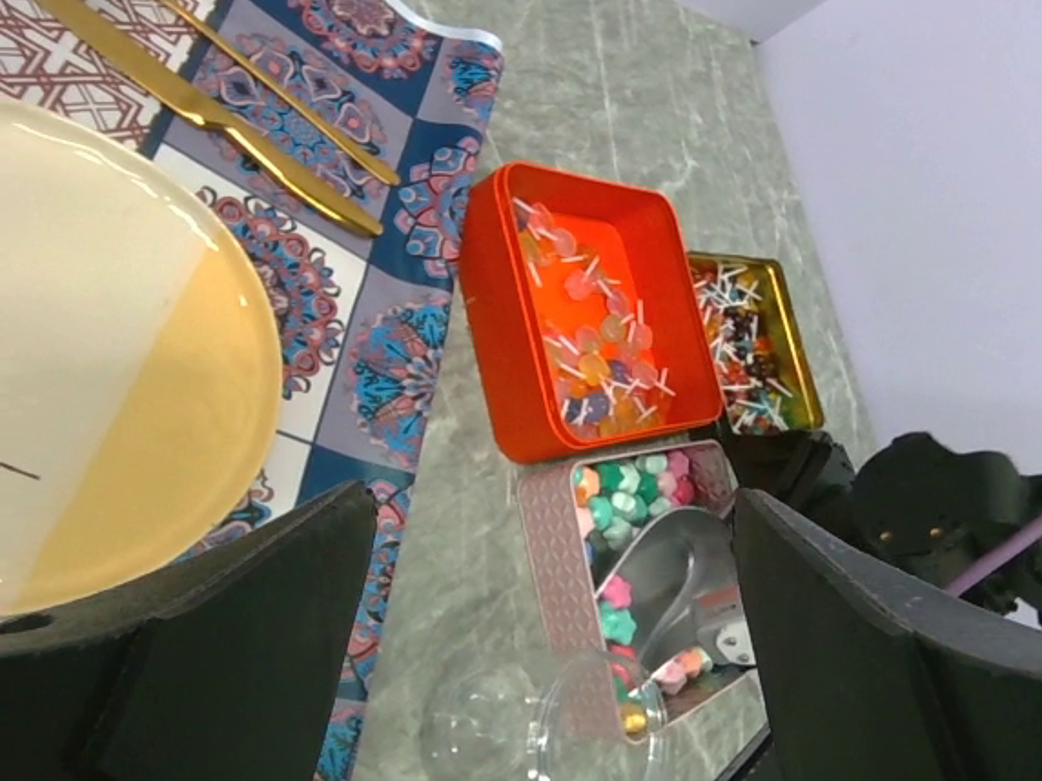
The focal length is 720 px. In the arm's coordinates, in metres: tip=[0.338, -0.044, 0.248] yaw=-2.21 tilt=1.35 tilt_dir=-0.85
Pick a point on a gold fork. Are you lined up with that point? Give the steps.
Gold fork: pixel (377, 168)
Spot straight below the gripper: (196, 601)
Offset right in the image ~ 0.048 m
Offset up in the image ~ 0.262 m
Image right, in the arm's axes = (cos(yaw), sin(yaw)) = (cos(-2.21), sin(-2.21)) = (-0.597, -0.803)
Image up, in the arm's axes = (-sin(yaw), cos(yaw)) = (0.803, -0.597)
Move = offset right * image right + offset up * image up = 0.048 * (-0.597, -0.803) + 0.262 * (0.803, -0.597) = (0.182, -0.195) m
Goal = tip + move = (0.338, -0.044) + (0.182, -0.195) = (0.520, -0.239) m
Length of the move = sqrt(0.182**2 + (-0.195)**2) = 0.267 m
Lined up (within 0.02 m)? 0.267 >= 0.02, so no
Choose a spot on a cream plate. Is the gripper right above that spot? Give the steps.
Cream plate: pixel (143, 374)
Spot straight below the gripper: (196, 601)
Offset right in the image ~ -0.044 m
Offset up in the image ~ 0.092 m
Image right, in the arm's axes = (cos(yaw), sin(yaw)) = (cos(-2.21), sin(-2.21)) = (-0.597, -0.803)
Image up, in the arm's axes = (-sin(yaw), cos(yaw)) = (0.803, -0.597)
Move = offset right * image right + offset up * image up = -0.044 * (-0.597, -0.803) + 0.092 * (0.803, -0.597) = (0.100, -0.020) m
Goal = tip + move = (0.338, -0.044) + (0.100, -0.020) = (0.438, -0.064) m
Length of the move = sqrt(0.100**2 + (-0.020)**2) = 0.102 m
Lined up (within 0.02 m)? 0.102 >= 0.02, so no
